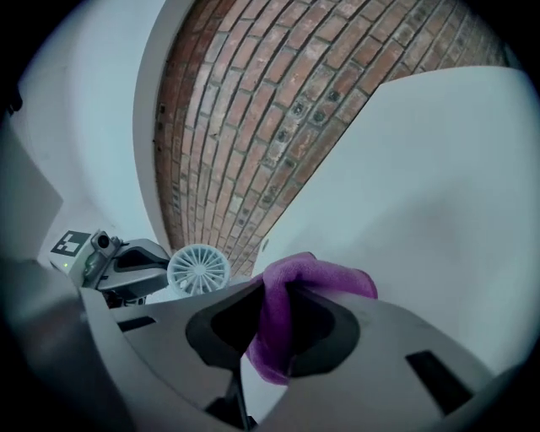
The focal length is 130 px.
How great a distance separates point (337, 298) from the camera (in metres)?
0.066

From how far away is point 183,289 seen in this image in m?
0.087

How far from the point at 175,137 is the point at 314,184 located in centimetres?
60.2

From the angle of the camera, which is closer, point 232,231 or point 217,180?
point 217,180

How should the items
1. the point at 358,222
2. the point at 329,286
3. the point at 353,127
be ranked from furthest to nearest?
the point at 353,127, the point at 358,222, the point at 329,286

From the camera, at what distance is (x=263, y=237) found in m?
0.699

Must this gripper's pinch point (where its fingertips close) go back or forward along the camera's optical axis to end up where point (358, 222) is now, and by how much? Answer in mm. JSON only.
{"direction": "forward", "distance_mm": 65}

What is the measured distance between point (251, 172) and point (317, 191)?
0.863ft

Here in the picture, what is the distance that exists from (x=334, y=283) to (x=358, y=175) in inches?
8.17

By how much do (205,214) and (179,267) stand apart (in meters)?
0.656

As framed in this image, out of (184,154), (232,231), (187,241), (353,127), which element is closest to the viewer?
(353,127)

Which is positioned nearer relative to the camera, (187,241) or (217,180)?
(217,180)

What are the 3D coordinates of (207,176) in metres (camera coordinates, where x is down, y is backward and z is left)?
(-0.185, -0.514, 0.294)

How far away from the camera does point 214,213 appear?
65.4cm

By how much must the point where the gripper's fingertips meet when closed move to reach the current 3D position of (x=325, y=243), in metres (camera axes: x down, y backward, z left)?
(-0.006, -0.119, -0.104)

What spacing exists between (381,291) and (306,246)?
0.187 m

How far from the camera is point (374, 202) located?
0.154 m

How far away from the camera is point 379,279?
0.107 m

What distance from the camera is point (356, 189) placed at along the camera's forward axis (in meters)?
0.199

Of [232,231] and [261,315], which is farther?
[232,231]

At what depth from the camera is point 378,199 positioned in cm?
14.8

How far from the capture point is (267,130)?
1.183 ft

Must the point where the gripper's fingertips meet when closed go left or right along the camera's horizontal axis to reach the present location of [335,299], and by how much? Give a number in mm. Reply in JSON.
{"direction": "right", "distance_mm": 45}

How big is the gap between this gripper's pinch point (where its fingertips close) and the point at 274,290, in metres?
0.017

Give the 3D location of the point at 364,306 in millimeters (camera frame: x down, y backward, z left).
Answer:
(46, -50, -47)

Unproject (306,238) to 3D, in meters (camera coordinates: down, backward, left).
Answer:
(0.048, -0.295, -0.080)

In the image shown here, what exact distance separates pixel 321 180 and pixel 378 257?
0.894ft
